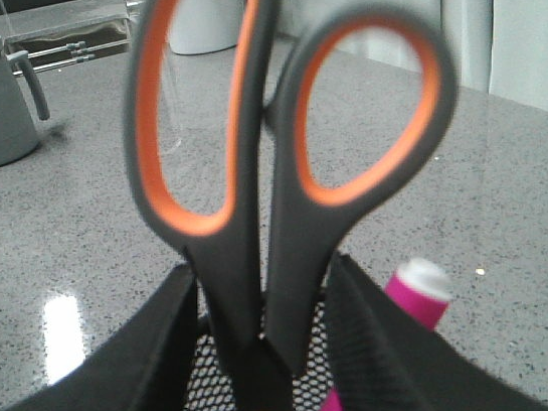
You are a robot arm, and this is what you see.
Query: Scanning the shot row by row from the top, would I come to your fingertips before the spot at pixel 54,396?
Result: yes
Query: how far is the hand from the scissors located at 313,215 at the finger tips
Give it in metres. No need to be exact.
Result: 0.03
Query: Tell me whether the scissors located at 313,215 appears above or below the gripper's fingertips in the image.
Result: above
